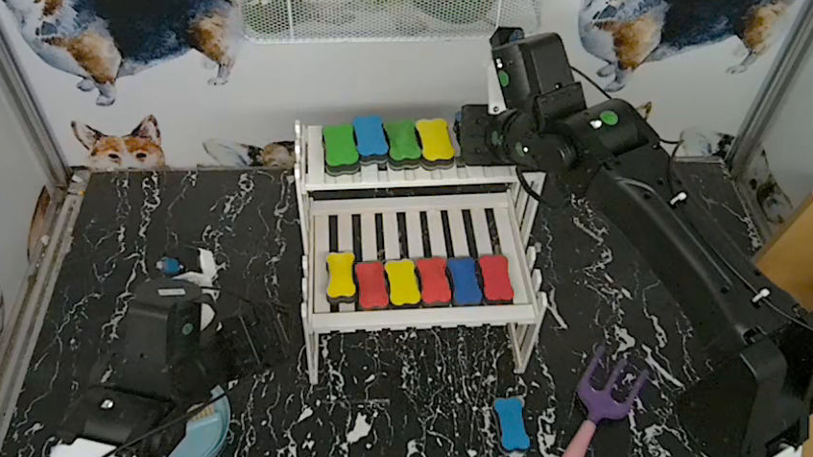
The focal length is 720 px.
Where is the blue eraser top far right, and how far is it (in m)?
(514, 435), 0.918 m
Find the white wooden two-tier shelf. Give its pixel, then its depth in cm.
(395, 235), 97.8 cm
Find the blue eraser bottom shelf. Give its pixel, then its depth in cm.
(466, 289), 89.6 cm
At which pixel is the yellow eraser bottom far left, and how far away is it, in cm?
(340, 265), 93.2 cm
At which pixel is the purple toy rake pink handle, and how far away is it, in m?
(613, 398), 0.959 m
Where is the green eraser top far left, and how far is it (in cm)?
(339, 149), 86.9 cm
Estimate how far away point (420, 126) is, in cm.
87.2
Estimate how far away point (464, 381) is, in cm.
98.4
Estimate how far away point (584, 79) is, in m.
1.143
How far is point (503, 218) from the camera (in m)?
0.996
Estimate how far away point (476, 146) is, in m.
0.778
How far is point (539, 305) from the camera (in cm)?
87.5
